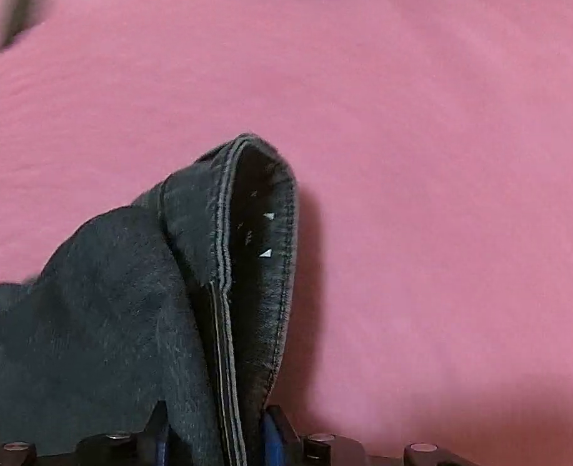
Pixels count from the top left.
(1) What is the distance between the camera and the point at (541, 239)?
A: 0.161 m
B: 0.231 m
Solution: A
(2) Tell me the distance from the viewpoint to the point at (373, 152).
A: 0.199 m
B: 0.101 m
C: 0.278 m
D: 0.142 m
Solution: A
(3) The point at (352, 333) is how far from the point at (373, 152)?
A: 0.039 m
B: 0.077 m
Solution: B
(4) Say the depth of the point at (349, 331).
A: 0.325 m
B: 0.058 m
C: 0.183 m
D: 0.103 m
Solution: C
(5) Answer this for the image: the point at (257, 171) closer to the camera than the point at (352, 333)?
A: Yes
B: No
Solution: A
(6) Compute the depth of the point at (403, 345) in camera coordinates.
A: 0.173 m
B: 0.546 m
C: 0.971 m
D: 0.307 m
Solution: A
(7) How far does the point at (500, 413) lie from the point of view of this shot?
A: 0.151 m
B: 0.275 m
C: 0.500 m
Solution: A
